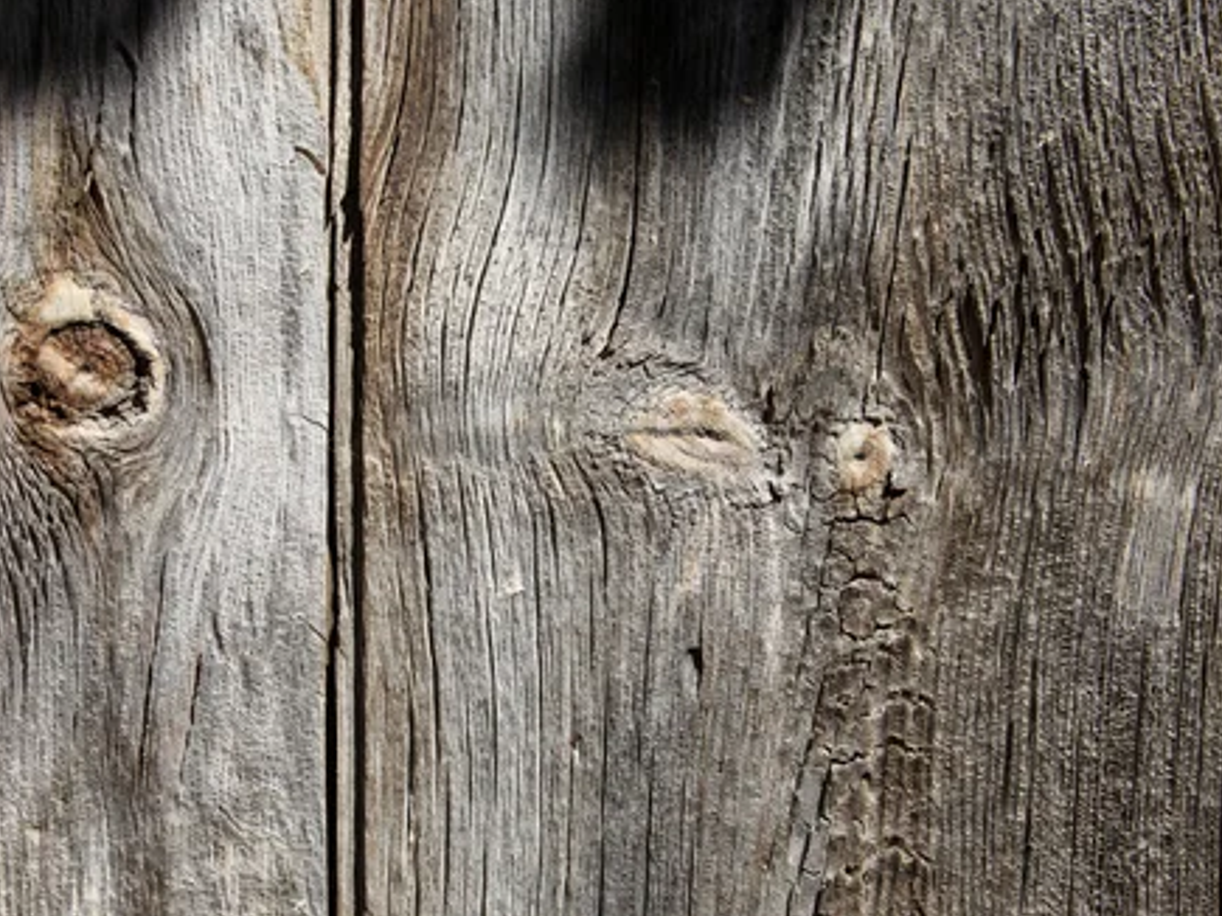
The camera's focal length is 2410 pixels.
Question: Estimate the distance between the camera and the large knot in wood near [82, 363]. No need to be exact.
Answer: 69 centimetres.

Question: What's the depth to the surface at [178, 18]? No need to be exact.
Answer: 69 centimetres.

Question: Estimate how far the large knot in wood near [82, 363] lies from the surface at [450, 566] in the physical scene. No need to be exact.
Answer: 12 centimetres.

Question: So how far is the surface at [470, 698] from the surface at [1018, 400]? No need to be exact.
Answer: 18 centimetres.

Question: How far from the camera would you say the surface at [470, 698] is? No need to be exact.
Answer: 70 centimetres.

